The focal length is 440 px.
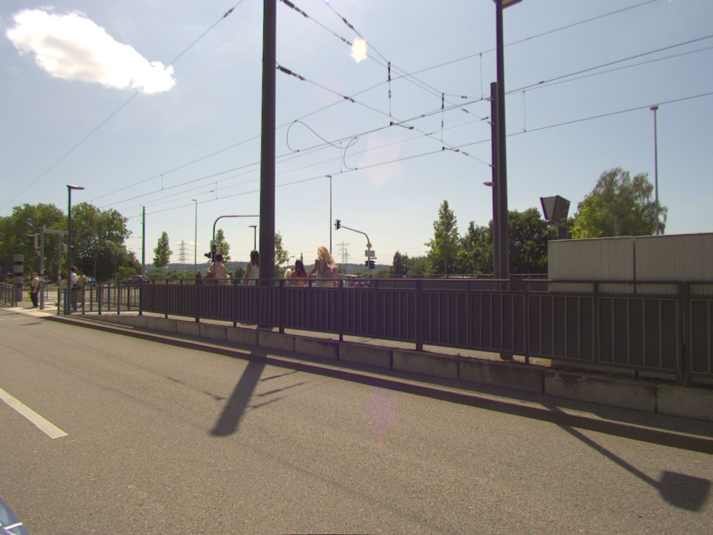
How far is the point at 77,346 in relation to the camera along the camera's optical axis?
940 cm

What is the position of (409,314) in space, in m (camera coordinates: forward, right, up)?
(6.22, 0.72, -0.63)

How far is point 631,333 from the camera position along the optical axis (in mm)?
4593

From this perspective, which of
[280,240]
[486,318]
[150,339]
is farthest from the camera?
[280,240]

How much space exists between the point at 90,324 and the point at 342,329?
9.48 m

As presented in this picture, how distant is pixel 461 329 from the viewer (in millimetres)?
5679

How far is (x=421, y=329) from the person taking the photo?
19.6ft

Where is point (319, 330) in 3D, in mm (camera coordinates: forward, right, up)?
(7296, -616, -1005)

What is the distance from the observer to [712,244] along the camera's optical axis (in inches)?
167

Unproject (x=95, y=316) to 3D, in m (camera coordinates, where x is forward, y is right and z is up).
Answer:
(14.68, -8.93, -1.62)

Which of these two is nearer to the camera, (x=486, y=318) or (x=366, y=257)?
(x=486, y=318)

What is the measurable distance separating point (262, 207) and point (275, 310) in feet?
6.93

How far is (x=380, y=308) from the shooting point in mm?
6491

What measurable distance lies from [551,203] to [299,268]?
10.2m

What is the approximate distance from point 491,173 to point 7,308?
22.9 metres

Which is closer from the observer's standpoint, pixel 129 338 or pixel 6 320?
pixel 129 338

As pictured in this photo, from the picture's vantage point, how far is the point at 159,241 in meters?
67.3

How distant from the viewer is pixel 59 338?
10.6 m

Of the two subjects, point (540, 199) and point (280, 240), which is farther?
point (280, 240)

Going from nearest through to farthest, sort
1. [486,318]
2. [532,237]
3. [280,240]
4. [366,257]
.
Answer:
[486,318] → [366,257] → [280,240] → [532,237]

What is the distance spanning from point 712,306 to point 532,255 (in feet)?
196

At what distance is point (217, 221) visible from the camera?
1179 inches

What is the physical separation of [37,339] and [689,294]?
12.5 m
